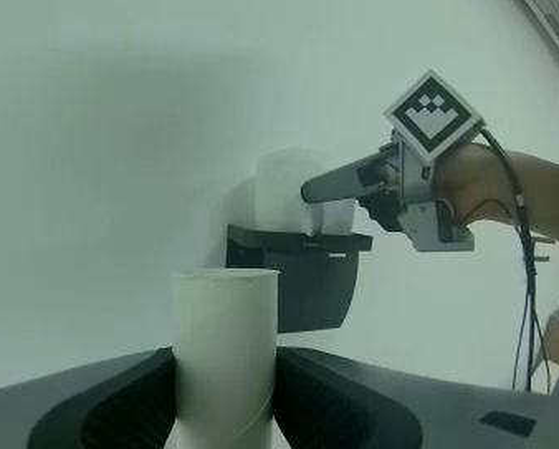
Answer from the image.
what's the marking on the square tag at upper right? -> It has a black and white pixelated pattern inside a dark border, like a fiducial marker.
How far is the holder @ (306,279) from where the picture was taken? Roughly is fine. Spell it out. -> Three hundred eight millimetres.
How far into the scene is the point @ (224,378), counting from the camera? Roughly is fine. Spell it out. -> Seventy-seven millimetres.
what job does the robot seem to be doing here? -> swapping the roll on a wall-mounted holder
What distance separates the surface at (23,307) from the camera? Roughly is fine. Spell it out. -> Two hundred twenty-eight millimetres.
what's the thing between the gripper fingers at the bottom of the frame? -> It's a white cylinder that looks like a paper roll.
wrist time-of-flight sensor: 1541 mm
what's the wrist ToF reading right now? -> 1541 mm
how far away is the point @ (224,378) from the surface at (195,443)
Roughly is fine. Spell it out. -> Thirty-seven millimetres.
